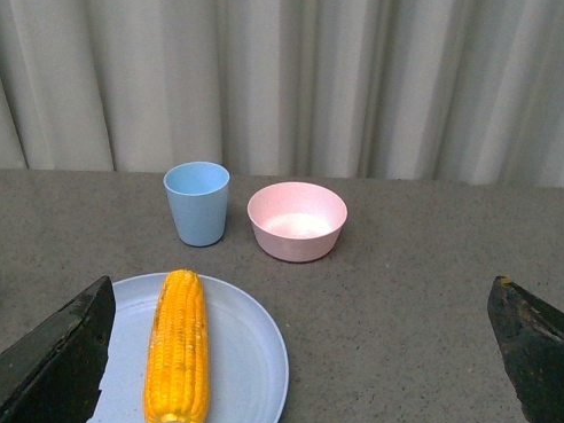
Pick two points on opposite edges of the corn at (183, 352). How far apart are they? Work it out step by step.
Physical span ≈ 4.7 cm
Edges: (149, 352), (208, 352)
Span in pixels = 208 - 149 = 59 px
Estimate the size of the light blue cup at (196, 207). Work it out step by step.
Physical span ≈ 10.7 cm
Edges: (196, 162), (196, 245)
Span in pixels = 245 - 162 = 83 px
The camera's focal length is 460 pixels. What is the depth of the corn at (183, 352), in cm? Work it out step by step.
Depth = focal length × physical span / span in pixels = 460 × 4.7 / 59 = 36.6 cm
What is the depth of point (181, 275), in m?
0.444
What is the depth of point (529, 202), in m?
0.649
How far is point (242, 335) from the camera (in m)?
0.433
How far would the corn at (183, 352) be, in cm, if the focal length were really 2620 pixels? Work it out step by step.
Depth = focal length × physical span / span in pixels = 2620 × 4.7 / 59 = 208.7 cm
